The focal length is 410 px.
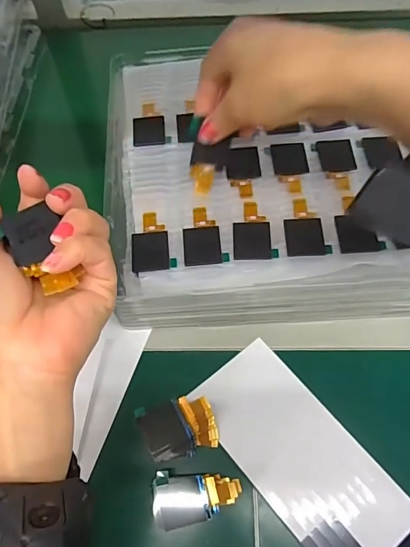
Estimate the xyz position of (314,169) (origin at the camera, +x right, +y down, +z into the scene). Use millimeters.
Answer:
(88, -82, 345)

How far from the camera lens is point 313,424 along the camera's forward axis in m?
0.32

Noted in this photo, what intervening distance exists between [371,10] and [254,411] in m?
0.55

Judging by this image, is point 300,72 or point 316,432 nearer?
point 300,72

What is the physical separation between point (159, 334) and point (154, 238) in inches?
5.12

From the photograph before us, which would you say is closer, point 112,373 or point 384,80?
point 384,80

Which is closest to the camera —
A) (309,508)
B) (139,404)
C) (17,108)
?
(309,508)

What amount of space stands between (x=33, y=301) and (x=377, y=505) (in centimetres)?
28.0

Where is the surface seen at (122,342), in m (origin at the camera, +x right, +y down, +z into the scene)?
(-0.072, 0.060, 0.346)

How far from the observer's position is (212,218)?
0.32 m

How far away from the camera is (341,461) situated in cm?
30.8

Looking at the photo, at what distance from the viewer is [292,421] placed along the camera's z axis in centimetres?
32.5

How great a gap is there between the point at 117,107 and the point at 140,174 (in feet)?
0.30

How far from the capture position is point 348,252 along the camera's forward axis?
304 millimetres

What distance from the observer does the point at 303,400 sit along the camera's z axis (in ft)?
1.08

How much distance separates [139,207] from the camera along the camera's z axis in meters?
0.33

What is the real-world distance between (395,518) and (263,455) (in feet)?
0.34

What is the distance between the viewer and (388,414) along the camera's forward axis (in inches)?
16.59

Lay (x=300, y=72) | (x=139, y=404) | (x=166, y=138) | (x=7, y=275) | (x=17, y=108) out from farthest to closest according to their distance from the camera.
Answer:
(x=17, y=108) → (x=166, y=138) → (x=139, y=404) → (x=300, y=72) → (x=7, y=275)

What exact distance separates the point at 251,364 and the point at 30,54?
1.505ft

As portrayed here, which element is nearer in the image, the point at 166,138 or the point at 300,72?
the point at 300,72

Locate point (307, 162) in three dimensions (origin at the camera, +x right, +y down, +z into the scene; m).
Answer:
(0.083, -0.088, 0.348)

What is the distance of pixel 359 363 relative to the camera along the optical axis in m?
0.45
